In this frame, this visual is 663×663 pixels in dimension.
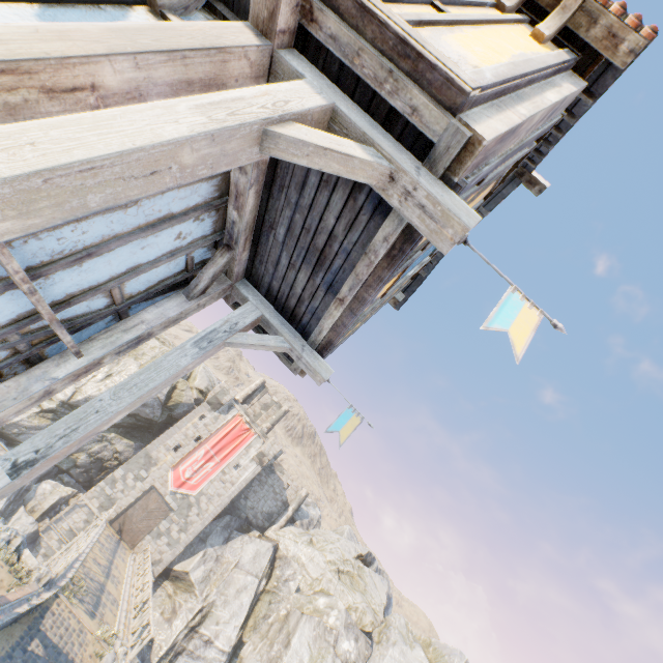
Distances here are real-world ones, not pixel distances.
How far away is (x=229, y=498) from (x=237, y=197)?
34.5 meters

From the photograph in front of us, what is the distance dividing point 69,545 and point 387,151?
118 feet

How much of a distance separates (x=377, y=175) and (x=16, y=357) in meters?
3.64

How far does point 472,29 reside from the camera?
2.67 metres

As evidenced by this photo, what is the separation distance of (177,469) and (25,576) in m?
20.6

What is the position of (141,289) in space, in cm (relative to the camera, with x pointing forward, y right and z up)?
(379, -217, 48)

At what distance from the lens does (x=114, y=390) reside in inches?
134

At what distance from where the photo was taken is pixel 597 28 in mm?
3348

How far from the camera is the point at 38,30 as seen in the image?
4.99 ft

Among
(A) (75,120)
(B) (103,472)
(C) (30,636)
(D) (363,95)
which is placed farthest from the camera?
(B) (103,472)

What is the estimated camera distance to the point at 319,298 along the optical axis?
380 centimetres

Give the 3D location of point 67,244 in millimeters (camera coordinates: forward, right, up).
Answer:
(2668, -2122, 696)

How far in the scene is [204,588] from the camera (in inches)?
1108

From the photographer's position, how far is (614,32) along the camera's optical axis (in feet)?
10.8

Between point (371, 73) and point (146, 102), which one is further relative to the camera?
point (371, 73)

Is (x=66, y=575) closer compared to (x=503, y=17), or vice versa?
(x=503, y=17)

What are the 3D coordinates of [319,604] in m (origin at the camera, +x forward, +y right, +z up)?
(28.97, -1.04, -23.85)

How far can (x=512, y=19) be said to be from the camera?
3.22 meters

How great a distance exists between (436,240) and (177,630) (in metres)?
35.2

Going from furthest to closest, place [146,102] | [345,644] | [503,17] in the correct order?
[345,644], [503,17], [146,102]

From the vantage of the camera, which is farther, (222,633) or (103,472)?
(103,472)

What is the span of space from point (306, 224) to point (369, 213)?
0.79m

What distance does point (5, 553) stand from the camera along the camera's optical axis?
1106 cm
